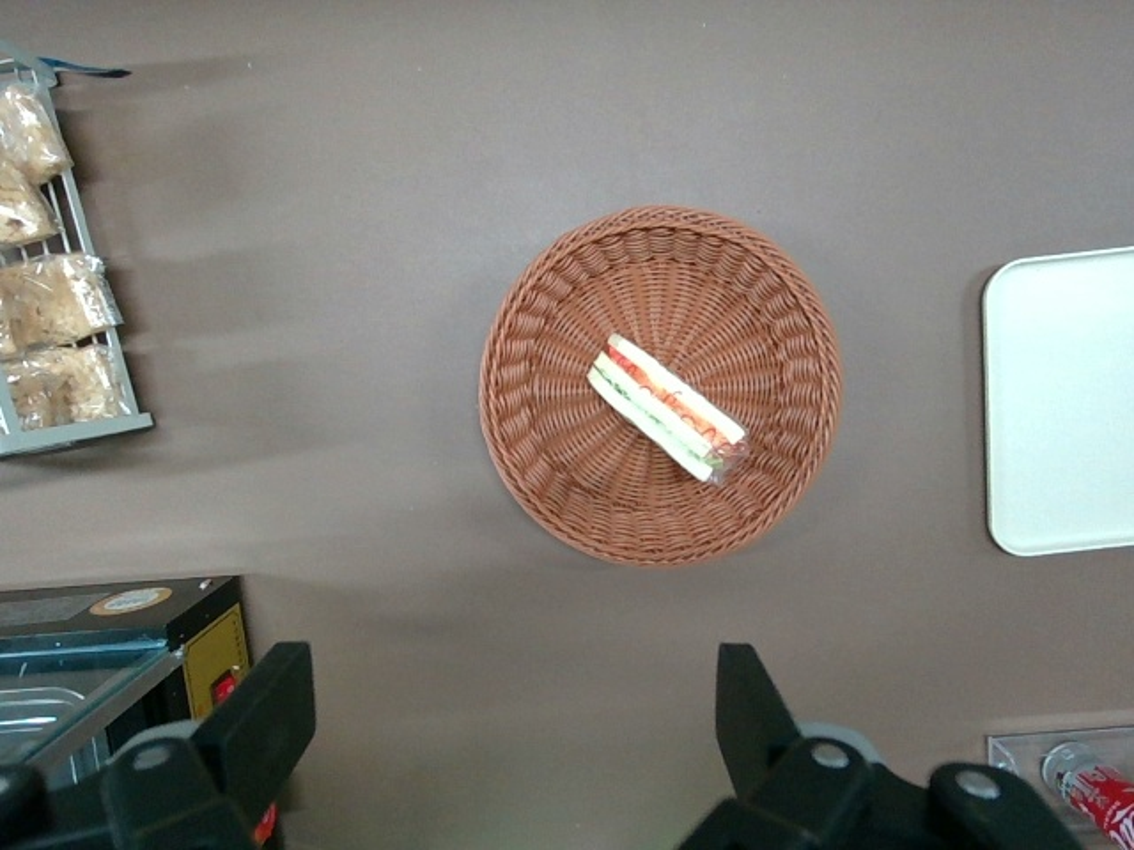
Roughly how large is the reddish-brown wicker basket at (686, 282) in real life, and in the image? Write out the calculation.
True span ≈ 29.0 cm
Edge pixels: (481, 386), (840, 386)
Apparent span = 840 - 481 = 359 px
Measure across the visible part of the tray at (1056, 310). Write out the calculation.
True span ≈ 26.3 cm
Edge pixels: (1058, 255), (1058, 551)
Apparent span = 551 - 255 = 296 px
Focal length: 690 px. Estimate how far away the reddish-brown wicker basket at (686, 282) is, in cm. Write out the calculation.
Distance = focal length · true span / apparent span = 690 · 29.0 / 359 = 55.7 cm
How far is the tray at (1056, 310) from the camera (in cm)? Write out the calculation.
Distance = focal length · true span / apparent span = 690 · 26.3 / 296 = 61.3 cm
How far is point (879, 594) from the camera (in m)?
0.631
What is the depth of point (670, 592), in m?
0.633
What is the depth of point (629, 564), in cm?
57.5
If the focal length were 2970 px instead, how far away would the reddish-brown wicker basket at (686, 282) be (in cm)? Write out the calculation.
Distance = focal length · true span / apparent span = 2970 · 29.0 / 359 = 239.9 cm
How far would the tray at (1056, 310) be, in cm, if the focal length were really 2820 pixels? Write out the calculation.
Distance = focal length · true span / apparent span = 2820 · 26.3 / 296 = 250.6 cm
